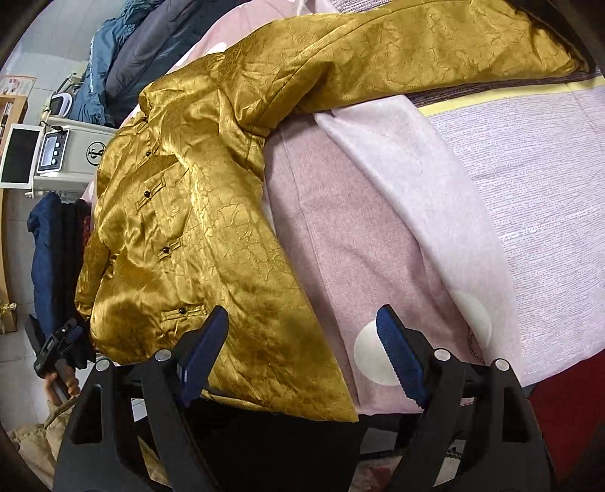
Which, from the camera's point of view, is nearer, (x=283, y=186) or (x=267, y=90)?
(x=267, y=90)

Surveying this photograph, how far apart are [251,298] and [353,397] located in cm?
14.5

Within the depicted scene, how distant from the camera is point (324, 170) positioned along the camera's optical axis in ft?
0.659

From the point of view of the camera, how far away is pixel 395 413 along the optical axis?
0.562 ft

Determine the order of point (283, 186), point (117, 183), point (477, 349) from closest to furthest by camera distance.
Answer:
point (477, 349)
point (283, 186)
point (117, 183)

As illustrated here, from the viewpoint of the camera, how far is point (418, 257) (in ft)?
0.531

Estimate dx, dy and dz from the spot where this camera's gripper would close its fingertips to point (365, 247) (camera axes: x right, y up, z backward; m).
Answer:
(0.052, 0.035, -0.057)

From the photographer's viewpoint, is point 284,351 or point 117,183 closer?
point 284,351

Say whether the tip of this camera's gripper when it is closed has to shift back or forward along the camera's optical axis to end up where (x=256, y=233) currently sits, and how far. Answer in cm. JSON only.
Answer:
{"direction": "forward", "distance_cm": 5.4}

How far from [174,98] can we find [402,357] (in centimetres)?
35.5

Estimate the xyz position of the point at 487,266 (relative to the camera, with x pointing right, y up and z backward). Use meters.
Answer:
(0.123, -0.014, -0.116)

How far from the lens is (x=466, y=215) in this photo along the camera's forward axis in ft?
0.422

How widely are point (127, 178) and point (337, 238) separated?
32.7 cm

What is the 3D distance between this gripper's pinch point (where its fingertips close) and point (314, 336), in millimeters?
48

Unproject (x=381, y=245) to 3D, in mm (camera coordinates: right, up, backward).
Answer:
(65, 0, -178)

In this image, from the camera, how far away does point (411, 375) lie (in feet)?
0.229

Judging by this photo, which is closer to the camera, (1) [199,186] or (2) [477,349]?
(2) [477,349]

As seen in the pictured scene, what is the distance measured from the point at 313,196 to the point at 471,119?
16.2 cm

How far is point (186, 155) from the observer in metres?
0.209

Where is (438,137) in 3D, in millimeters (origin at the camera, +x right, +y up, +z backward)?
(105, 82, -140)

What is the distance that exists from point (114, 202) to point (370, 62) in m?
0.397

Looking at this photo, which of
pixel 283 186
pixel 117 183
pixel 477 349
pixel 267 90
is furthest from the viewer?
pixel 117 183

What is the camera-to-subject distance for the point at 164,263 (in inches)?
10.35

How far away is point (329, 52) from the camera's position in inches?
5.27

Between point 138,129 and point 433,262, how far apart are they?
1.441ft

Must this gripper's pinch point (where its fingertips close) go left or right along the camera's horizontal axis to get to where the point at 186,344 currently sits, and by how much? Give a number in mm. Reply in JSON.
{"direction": "left", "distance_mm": 46}

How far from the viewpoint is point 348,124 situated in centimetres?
16.2
